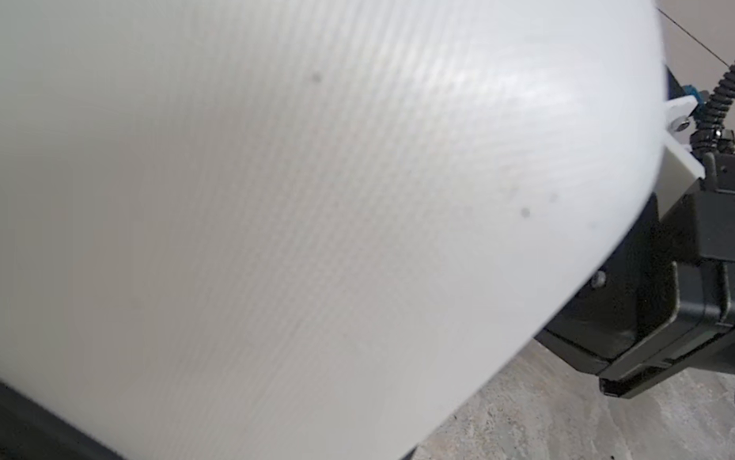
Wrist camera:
Operator: Quick one: depth of the point at (486, 448)?
Robot: It's roughly 30.1 cm from the lens.
Operator: Camera-to-point at (93, 120) range?
Robot: Around 5.3 cm.
Operator: what is distance of the point at (630, 420) to the camera
Robot: Roughly 39.8 cm.
